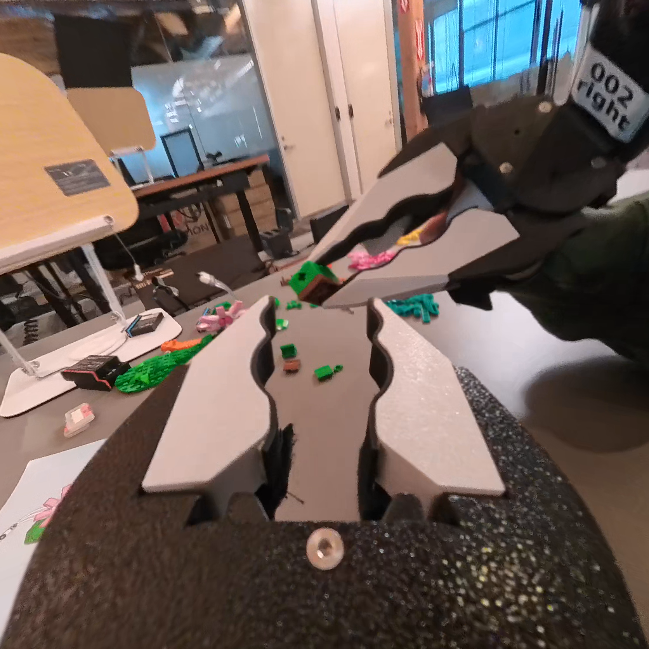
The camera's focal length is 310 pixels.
depth at point x=38, y=7 ... 103.9 in.
farther object (point x=46, y=209 | point x=420, y=386) ... Point x=46, y=209.
distance from camera to point x=438, y=382 ... 3.4 in.
point x=468, y=489 observed depth ... 2.4 in.
camera range to point x=338, y=108 ... 168.0 in.
